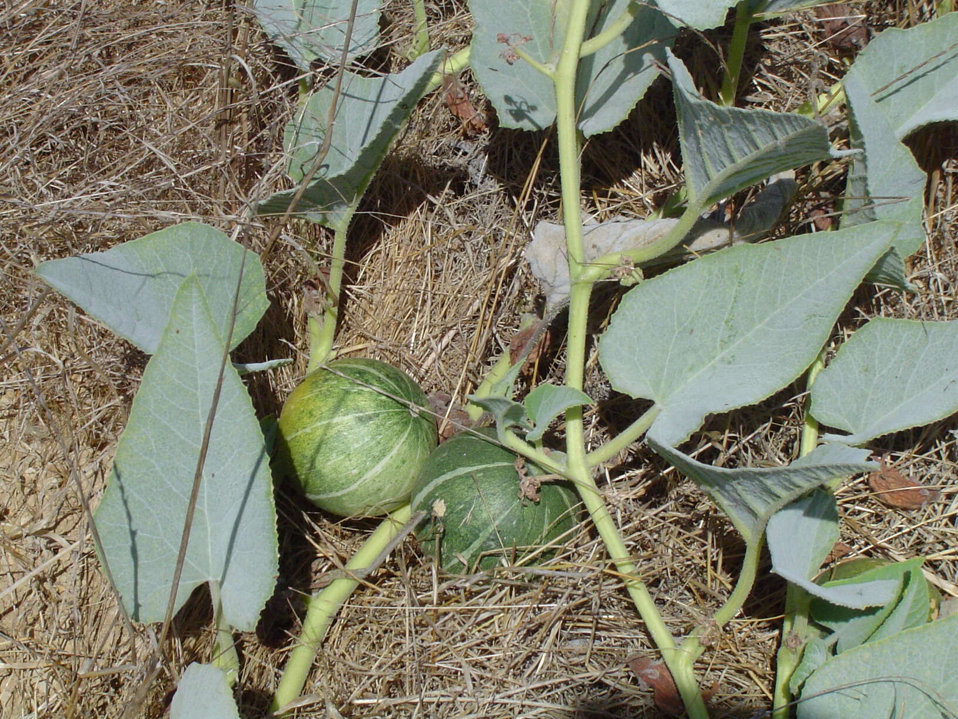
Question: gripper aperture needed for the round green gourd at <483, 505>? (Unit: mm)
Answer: 80mm

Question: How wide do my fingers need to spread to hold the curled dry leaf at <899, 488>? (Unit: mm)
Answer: 18mm

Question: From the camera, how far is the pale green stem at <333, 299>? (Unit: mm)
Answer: 582mm

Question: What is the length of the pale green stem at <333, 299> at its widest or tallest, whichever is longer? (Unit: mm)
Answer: 88mm

